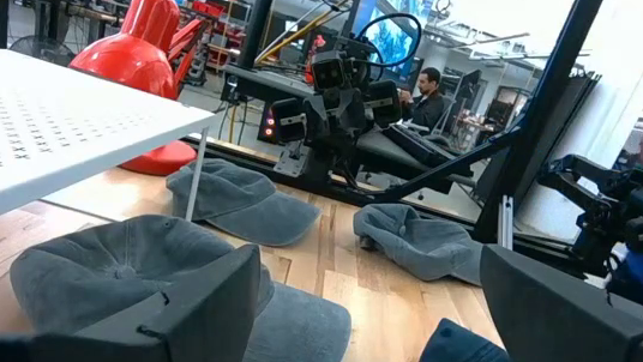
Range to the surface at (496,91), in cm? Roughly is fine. Its depth is about 402cm.
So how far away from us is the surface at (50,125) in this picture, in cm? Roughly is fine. It's roughly 26cm from the lens.
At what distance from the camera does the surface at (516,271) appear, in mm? Depth: 86mm.
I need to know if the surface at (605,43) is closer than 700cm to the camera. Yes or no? yes
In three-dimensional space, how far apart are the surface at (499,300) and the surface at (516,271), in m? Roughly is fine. Estimated: 0.01m.
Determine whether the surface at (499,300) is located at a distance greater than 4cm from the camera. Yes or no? yes
